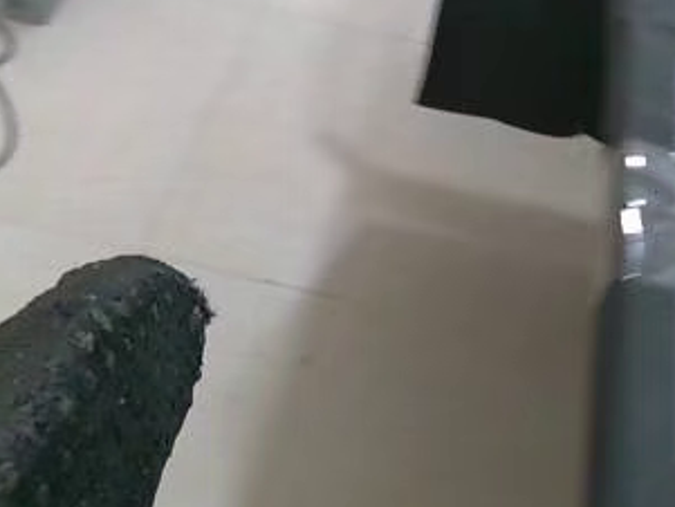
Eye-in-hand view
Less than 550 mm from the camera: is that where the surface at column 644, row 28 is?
yes
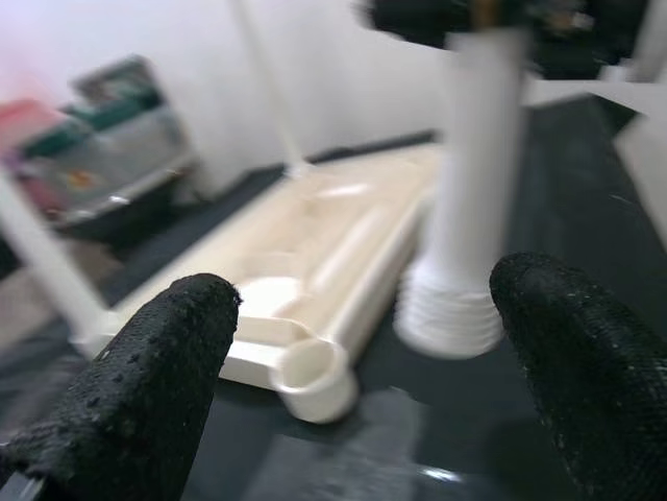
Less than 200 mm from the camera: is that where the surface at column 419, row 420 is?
no
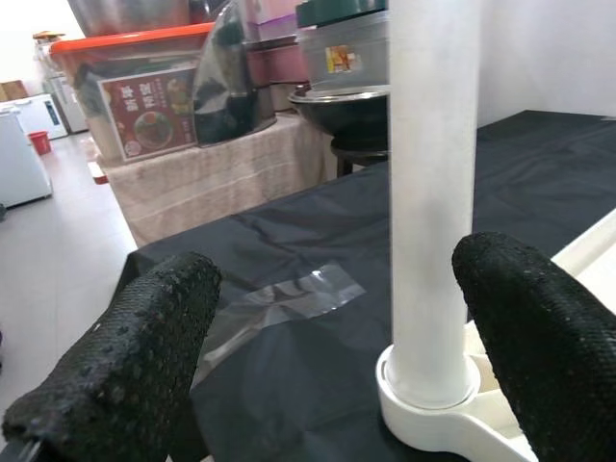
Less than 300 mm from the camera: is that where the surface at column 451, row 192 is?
yes
